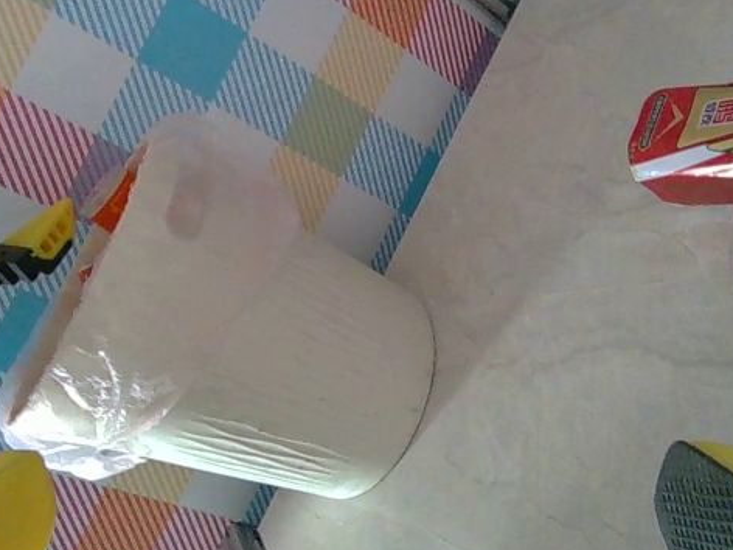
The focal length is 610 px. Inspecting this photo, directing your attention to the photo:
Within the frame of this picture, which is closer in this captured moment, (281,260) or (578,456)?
(578,456)

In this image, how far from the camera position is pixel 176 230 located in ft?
1.380

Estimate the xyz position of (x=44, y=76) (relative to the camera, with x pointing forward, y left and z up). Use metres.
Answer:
(0.578, 0.317, 0.195)

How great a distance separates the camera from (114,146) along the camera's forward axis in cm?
61.8

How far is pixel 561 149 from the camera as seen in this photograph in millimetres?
536

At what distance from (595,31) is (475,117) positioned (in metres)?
0.154

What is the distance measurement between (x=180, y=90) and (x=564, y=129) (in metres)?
0.391

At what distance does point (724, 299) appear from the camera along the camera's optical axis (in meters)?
0.363

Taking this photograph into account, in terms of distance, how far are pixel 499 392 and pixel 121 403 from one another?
10.99 inches

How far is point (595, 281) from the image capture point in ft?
1.465

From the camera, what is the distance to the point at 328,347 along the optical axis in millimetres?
494

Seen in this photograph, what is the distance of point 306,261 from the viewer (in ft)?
1.643

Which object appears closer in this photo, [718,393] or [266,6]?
[718,393]

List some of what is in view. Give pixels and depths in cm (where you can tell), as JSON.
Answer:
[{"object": "crumpled clear liner", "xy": [106, 409]}, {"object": "bin", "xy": [323, 387], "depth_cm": 49.4}]

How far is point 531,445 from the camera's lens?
0.434 m

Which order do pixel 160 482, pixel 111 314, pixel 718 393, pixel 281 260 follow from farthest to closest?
pixel 160 482, pixel 281 260, pixel 111 314, pixel 718 393

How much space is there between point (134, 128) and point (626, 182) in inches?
18.67

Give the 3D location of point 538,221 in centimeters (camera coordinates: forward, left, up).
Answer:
(52.3, -14.6, 4.6)
